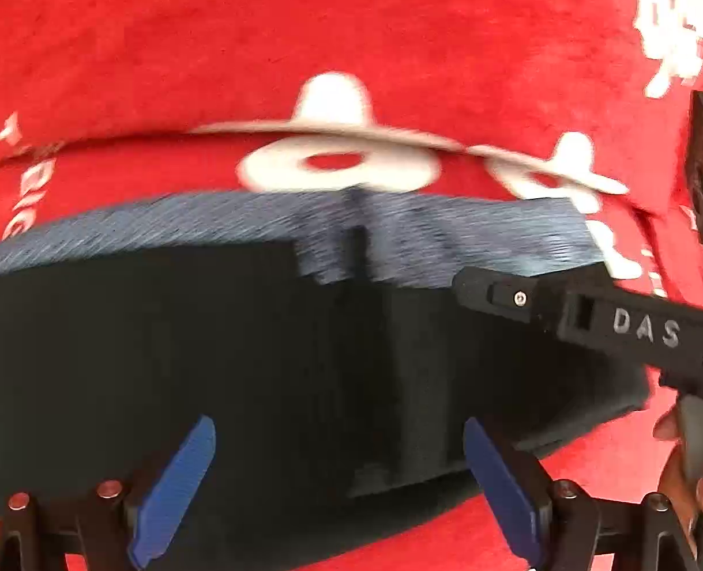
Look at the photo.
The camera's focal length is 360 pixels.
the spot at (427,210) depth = 0.216m
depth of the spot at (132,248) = 0.180m
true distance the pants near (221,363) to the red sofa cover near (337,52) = 0.201m
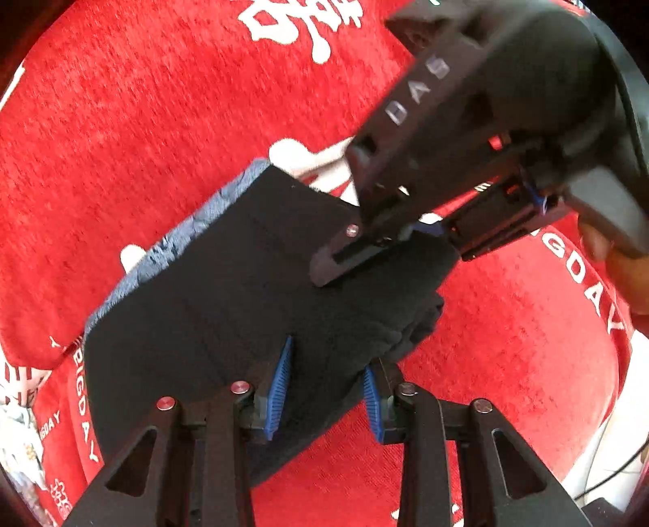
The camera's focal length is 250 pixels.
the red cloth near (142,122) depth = 0.160m
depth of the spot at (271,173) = 0.176m
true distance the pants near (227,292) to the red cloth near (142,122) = 0.202m
